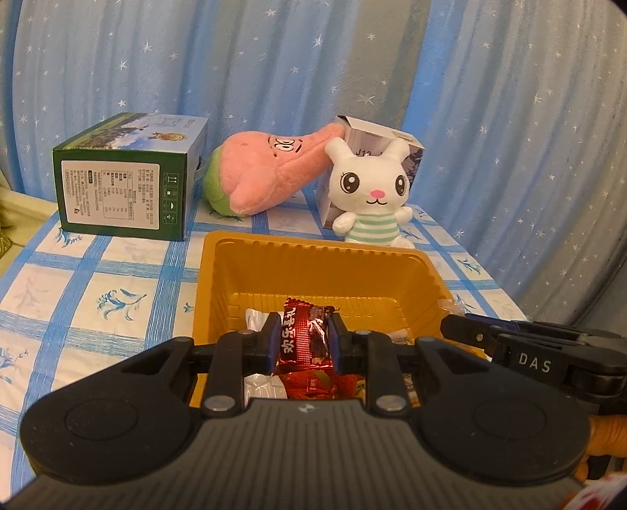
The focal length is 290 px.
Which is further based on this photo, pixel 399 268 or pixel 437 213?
pixel 437 213

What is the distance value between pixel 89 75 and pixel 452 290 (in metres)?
1.025

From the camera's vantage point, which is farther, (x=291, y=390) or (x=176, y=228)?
(x=176, y=228)

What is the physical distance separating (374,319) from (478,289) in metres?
0.255

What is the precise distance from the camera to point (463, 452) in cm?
4.0

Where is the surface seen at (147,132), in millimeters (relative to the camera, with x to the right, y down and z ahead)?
(-238, -174, 368)

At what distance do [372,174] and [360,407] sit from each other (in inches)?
14.55

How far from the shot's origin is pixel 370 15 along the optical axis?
1.476ft

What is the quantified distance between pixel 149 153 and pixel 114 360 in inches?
9.38

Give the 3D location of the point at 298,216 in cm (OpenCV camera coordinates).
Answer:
(-1.3, -5.7, 52.6)

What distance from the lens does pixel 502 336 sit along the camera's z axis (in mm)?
135

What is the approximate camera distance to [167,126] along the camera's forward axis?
0.416m

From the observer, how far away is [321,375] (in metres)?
0.230

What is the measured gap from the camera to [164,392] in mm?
59

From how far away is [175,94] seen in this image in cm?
59.1

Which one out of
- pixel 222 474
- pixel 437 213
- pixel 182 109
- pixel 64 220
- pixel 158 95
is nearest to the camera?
pixel 222 474

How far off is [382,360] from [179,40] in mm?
746

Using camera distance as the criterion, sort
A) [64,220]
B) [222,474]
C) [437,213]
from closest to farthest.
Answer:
[222,474]
[64,220]
[437,213]

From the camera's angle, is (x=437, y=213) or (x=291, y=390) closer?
(x=291, y=390)

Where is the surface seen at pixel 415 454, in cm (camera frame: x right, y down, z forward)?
(2.1, 3.9, 4.3)

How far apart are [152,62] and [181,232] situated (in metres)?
0.490

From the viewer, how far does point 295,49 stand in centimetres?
56.8

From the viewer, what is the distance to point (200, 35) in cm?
53.7
